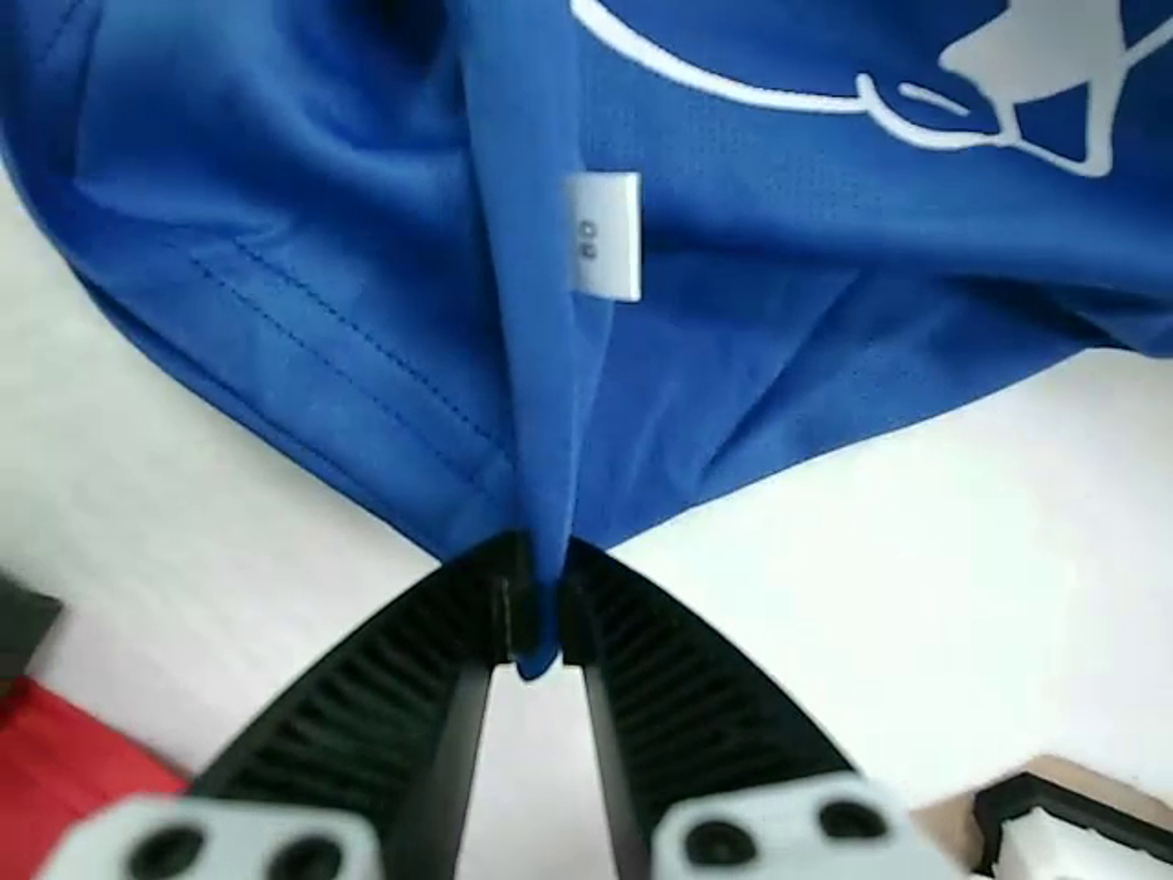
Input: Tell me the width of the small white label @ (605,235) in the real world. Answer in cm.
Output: Around 1.1 cm, I'd say.
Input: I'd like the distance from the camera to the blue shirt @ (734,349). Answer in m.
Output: 0.157 m from the camera.
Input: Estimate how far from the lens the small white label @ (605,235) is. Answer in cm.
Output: About 13.9 cm from the camera.
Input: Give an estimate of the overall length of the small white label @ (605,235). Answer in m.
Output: 0.020 m, roughly.
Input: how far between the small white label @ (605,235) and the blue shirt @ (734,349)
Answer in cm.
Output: Around 3.5 cm, point to point.
